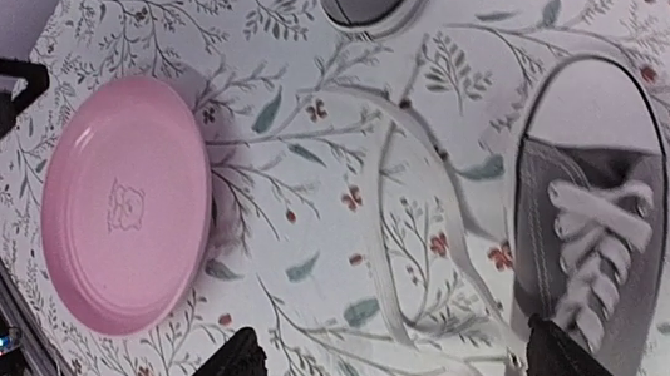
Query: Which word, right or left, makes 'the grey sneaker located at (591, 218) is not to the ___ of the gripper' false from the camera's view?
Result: Right.
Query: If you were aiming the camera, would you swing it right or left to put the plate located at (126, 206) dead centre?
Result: Left.
